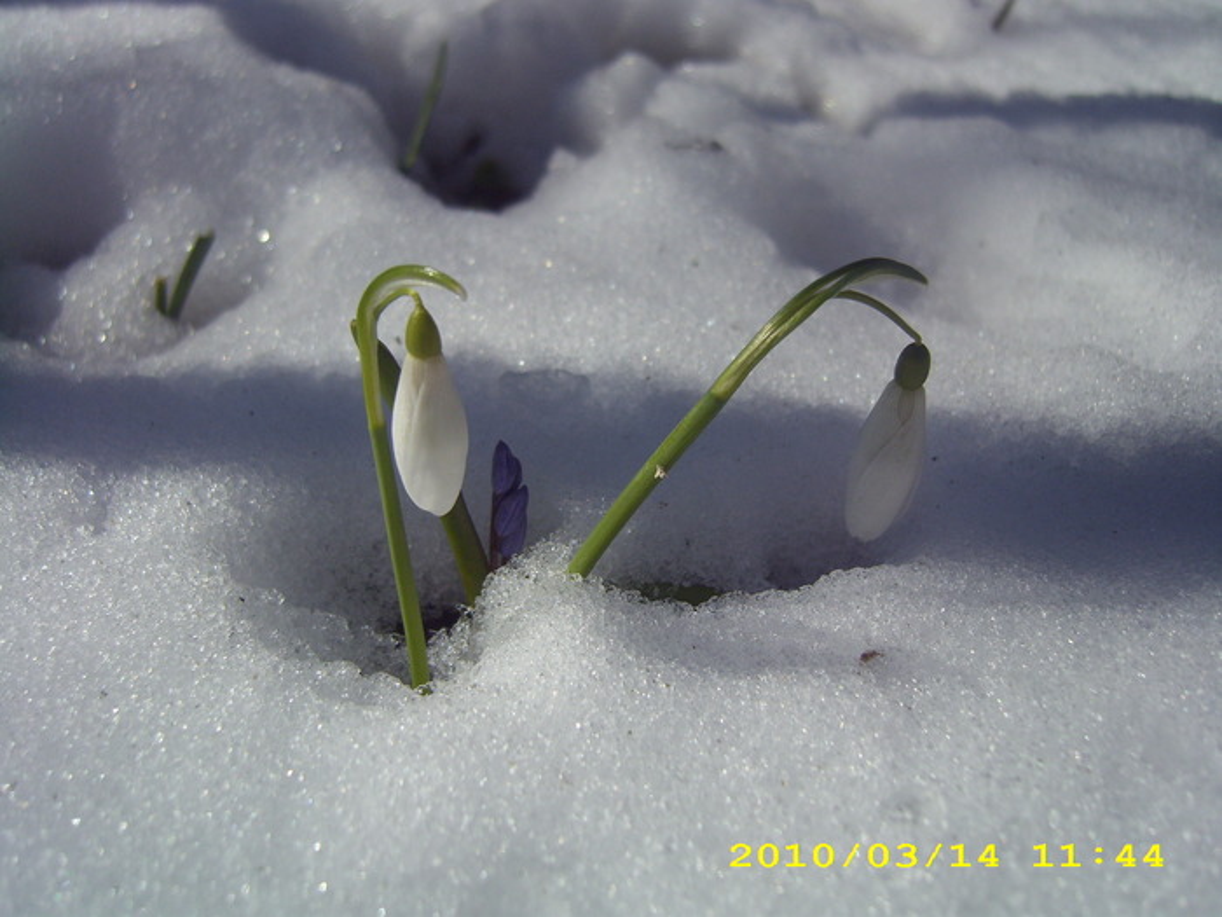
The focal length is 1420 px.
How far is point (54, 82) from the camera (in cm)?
29.0
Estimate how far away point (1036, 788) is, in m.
0.18
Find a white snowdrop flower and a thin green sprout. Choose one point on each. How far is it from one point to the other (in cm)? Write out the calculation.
White snowdrop flower: at (428, 421), depth ≈ 18.2 cm
Thin green sprout: at (381, 446), depth ≈ 18.2 cm
Offset across the image ≈ 0.7 cm
Depth offset = 18.2 - 18.2 = 0.0 cm
Straight-line distance = sqrt(offset across the image^2 + depth offset^2) = sqrt(0.7^2 + 0.0^2) = 0.7 cm
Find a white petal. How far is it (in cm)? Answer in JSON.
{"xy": [885, 461], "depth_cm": 20.4}
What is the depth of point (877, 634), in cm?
20.3
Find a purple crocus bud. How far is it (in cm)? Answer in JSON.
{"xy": [507, 507], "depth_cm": 21.4}
